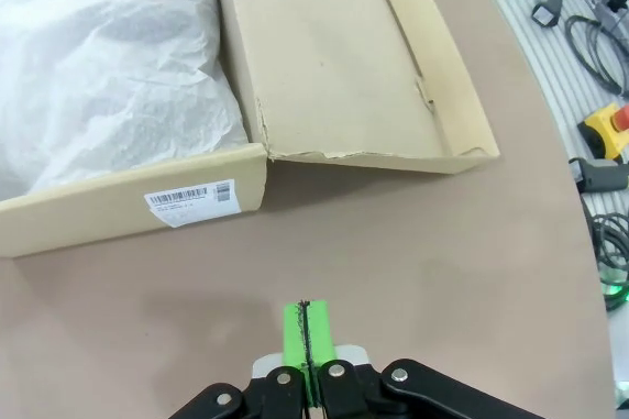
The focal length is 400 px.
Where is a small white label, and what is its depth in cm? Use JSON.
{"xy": [195, 204], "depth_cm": 23.4}
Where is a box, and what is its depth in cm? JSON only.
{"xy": [346, 72], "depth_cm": 25.8}
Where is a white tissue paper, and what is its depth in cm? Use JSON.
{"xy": [92, 75], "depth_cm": 21.5}
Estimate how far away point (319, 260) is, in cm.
30.3
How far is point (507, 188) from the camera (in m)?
0.336
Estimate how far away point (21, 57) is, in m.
0.214
